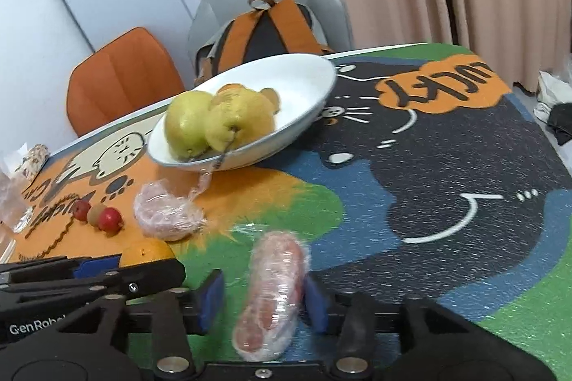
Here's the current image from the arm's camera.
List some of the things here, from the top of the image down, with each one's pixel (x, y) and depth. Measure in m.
orange chair: [134, 71]; 0.993 m
white bowl: [303, 83]; 0.311 m
green pear: [236, 117]; 0.214 m
green pear: [184, 126]; 0.266 m
red bead: [81, 207]; 0.314 m
clear plastic wrapped food: [159, 214]; 0.237 m
red bead: [110, 220]; 0.272 m
plastic-wrapped sausage: [279, 265]; 0.140 m

